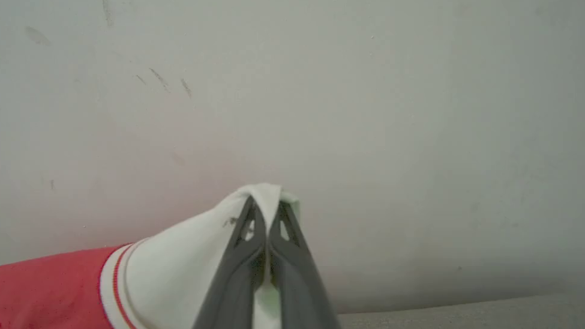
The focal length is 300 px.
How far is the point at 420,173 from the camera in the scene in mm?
272

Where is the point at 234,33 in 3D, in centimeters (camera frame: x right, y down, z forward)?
(-4.0, -8.9, 20.0)

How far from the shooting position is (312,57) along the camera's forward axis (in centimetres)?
21.1

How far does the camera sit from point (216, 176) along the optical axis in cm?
26.9

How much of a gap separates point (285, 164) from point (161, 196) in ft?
0.416

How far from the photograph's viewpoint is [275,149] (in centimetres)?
25.3

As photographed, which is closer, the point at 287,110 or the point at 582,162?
the point at 287,110

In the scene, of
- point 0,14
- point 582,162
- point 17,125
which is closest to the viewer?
point 0,14

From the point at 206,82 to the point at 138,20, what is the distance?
0.195ft

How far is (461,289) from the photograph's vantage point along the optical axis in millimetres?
375

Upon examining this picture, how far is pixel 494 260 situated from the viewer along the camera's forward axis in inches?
13.55

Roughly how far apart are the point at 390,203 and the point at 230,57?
0.196 metres

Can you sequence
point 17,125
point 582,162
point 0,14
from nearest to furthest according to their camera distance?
point 0,14 → point 17,125 → point 582,162

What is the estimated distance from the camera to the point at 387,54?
212mm

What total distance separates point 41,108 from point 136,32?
0.112 meters

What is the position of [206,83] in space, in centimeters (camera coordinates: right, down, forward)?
(-6.5, -6.1, 21.9)

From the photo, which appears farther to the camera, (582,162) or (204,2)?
(582,162)

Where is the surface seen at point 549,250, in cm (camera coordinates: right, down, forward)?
(27.8, 9.3, 33.5)

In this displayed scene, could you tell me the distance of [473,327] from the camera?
9.95 inches

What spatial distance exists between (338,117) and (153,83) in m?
0.145

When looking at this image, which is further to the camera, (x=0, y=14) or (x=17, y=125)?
(x=17, y=125)

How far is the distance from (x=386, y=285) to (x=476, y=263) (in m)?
0.101

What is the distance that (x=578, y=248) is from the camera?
1.098 feet
